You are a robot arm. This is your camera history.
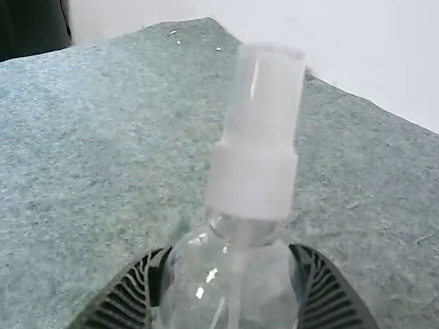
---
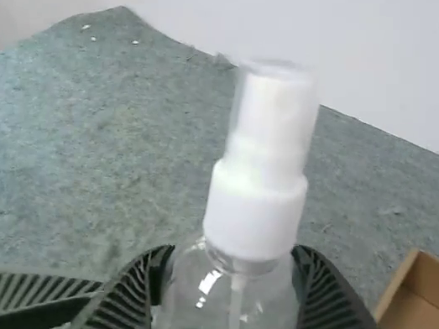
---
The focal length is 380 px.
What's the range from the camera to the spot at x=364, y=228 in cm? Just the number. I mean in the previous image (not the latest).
29.7
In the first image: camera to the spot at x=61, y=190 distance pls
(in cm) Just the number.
32.7
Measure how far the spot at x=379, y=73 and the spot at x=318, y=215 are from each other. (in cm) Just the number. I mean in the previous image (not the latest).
22.2
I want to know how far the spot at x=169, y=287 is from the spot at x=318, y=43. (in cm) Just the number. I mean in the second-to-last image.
43.5
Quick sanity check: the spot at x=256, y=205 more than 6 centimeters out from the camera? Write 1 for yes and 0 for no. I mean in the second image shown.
1
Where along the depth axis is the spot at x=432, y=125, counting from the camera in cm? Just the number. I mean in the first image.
41.0
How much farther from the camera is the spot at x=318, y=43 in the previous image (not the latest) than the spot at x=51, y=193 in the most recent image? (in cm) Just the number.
8.1
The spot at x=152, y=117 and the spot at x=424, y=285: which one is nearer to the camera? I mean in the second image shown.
spot at x=424, y=285
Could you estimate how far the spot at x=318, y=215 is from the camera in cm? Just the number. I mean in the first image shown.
30.6
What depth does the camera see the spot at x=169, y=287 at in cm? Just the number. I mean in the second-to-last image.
11.6
